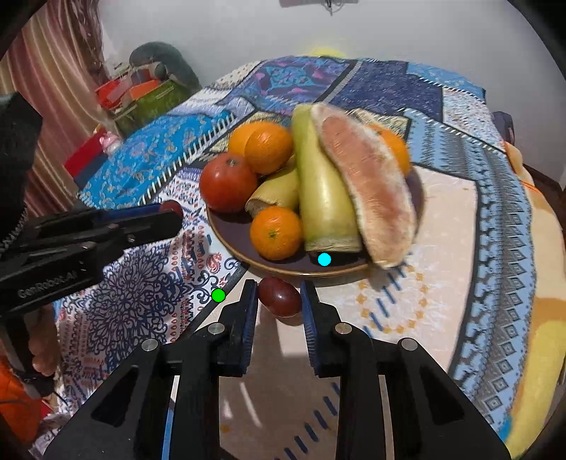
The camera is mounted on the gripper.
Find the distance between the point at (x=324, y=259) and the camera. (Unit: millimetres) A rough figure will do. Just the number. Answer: 138
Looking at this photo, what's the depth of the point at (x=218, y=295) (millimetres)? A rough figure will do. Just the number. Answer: 152
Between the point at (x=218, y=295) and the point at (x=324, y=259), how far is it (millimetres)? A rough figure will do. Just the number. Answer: 80
